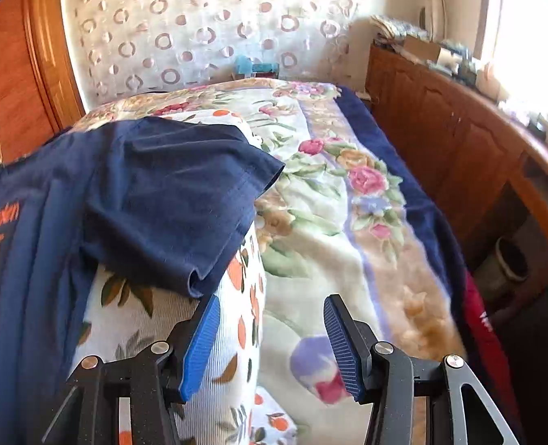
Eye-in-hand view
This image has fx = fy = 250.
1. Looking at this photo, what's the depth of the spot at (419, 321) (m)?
0.371m
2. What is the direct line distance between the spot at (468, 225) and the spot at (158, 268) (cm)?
115.4cm
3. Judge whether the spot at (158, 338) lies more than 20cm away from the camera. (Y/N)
N
